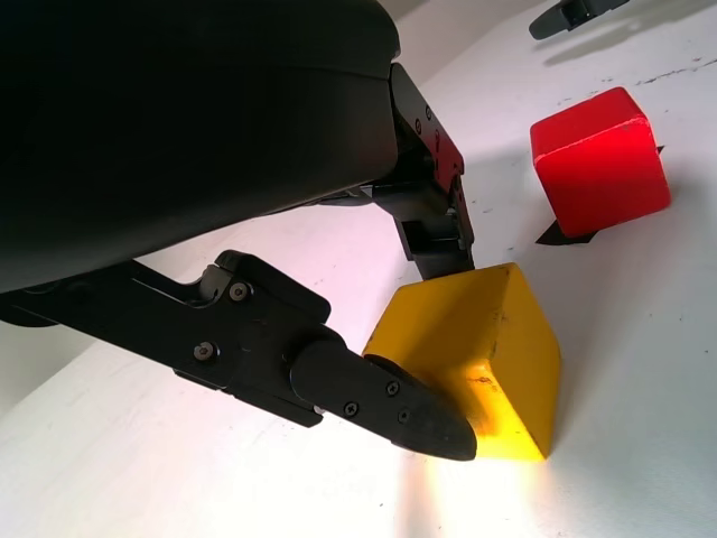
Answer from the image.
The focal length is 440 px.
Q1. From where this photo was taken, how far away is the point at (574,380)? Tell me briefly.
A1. In camera coordinates, the point at (574,380) has a depth of 17.1 cm.

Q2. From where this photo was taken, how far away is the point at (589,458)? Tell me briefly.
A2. In camera coordinates, the point at (589,458) has a depth of 14.5 cm.

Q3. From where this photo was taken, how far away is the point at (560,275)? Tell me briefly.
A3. In camera coordinates, the point at (560,275) has a depth of 21.0 cm.

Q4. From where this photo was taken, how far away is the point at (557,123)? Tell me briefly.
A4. In camera coordinates, the point at (557,123) has a depth of 20.9 cm.

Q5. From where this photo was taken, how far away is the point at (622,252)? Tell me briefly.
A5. In camera coordinates, the point at (622,252) has a depth of 20.1 cm.

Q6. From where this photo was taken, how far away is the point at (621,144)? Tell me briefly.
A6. In camera coordinates, the point at (621,144) has a depth of 18.4 cm.

